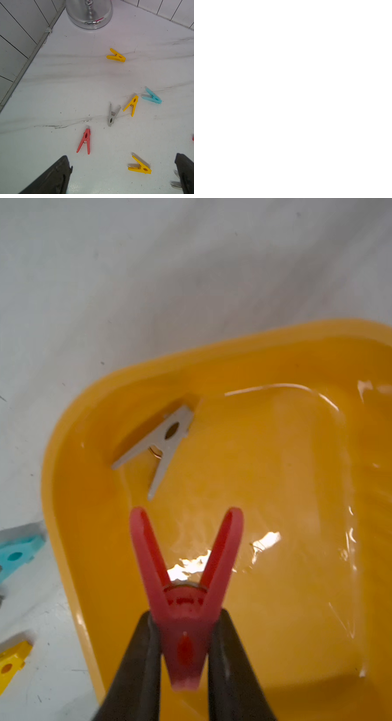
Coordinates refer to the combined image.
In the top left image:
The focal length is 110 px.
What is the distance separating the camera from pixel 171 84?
0.959ft

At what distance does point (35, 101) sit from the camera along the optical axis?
32.0cm

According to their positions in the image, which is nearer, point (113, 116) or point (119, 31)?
point (113, 116)

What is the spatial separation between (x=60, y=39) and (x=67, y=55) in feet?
0.182

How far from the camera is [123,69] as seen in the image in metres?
0.318

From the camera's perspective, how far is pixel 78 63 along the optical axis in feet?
1.098

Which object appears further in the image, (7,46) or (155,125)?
(7,46)

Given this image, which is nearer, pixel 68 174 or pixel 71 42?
pixel 68 174

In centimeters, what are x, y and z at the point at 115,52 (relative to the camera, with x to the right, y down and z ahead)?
(6.0, -12.5, 32.2)

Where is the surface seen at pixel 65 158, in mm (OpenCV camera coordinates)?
(-24, 46, 94)

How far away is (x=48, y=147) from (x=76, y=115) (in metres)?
0.093

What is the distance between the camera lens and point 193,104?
27.2cm

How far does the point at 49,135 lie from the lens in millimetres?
296

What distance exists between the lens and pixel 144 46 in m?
0.330

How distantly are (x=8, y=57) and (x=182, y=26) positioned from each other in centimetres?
56.8

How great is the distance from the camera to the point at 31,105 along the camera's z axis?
318 mm

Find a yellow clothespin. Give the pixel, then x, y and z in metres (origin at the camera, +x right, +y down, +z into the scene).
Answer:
[140,165], at (0.108, 0.160, 0.251)

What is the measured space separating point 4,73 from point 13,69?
2.4 centimetres
